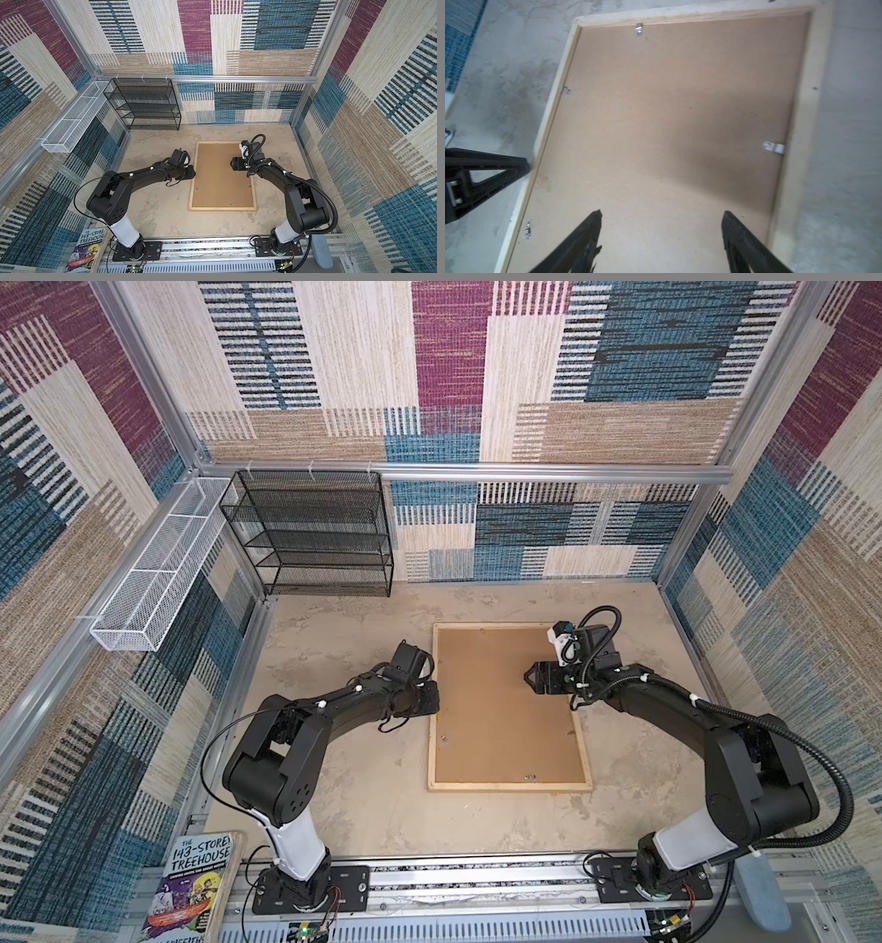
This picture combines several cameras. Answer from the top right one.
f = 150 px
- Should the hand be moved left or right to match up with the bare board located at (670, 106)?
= right
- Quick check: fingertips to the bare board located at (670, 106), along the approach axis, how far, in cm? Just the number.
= 12.7
